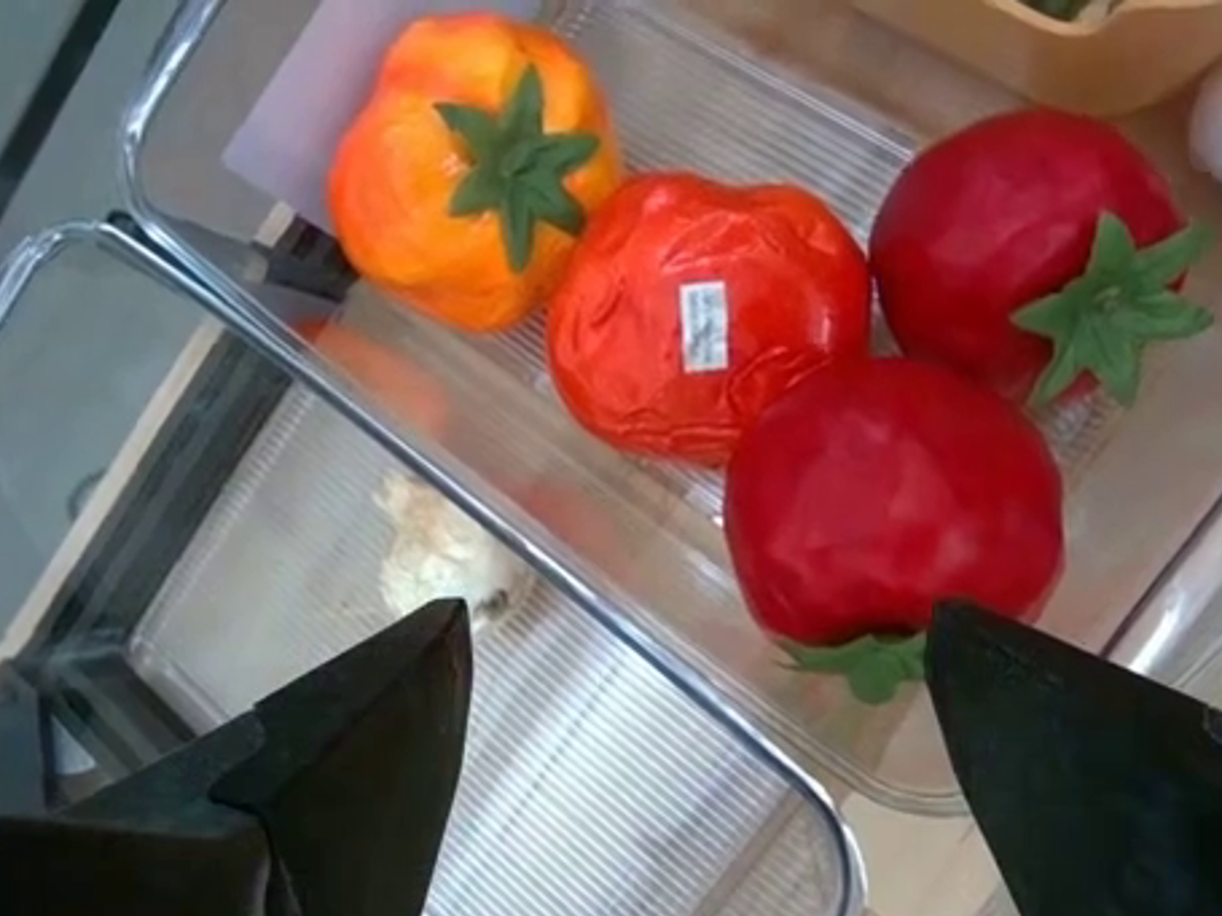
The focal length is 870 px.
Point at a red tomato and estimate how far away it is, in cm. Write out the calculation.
Position in the image: (705, 312)
Edges: (549, 319), (868, 319)
Size in pixels = 868 - 549 = 319 px
True size ≈ 7.7 cm
Depth = focal length · true size / size in pixels = 870 · 7.7 / 319 = 21.0 cm
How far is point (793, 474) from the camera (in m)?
0.166
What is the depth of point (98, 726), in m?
0.293
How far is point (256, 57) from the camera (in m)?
0.213
